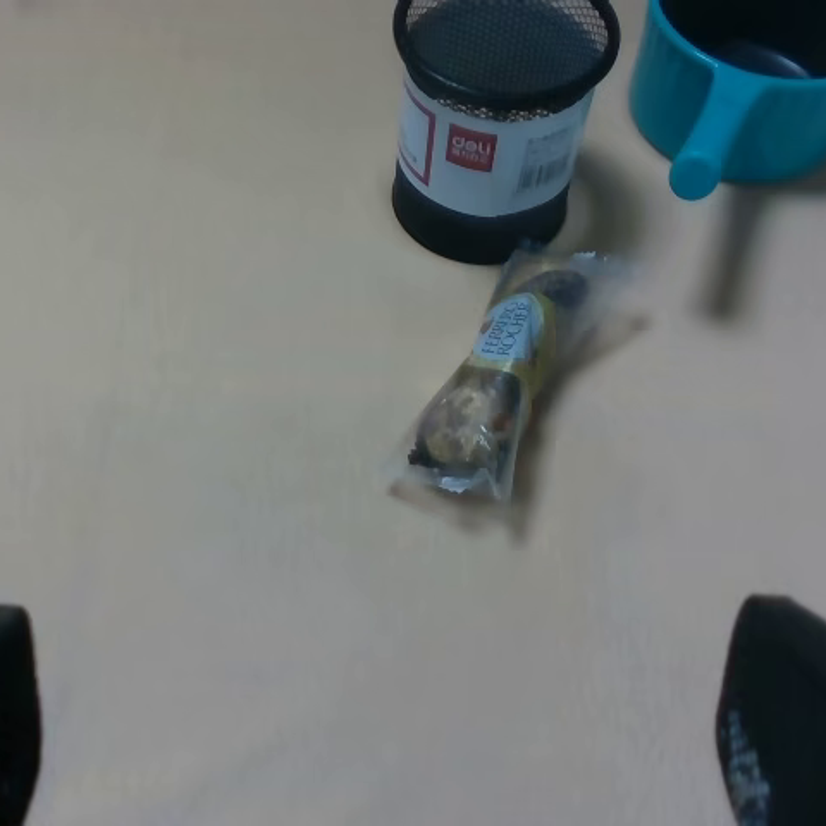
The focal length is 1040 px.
**Question:** The gripper must shift which way to line up with the cup located at x=745, y=86, left or right? Format: JSON
**Answer:** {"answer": "right"}

**Question:** Tell me whether the jaws would still fall short of the cup located at x=745, y=86 once pushed 8 inches along their axis. Format: JSON
**Answer:** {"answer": true}

**Question:** which way in the cam pic up or down so the jaws face the cup located at x=745, y=86
Format: JSON
**Answer:** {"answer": "up"}

**Question:** Lateral offset direction of the packet located at x=551, y=296 relative to the TCP: left or right? Format: JSON
**Answer:** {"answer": "right"}

**Question:** distance camera the packet located at x=551, y=296
Measure in inches. Format: JSON
**Answer:** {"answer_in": 16.5}

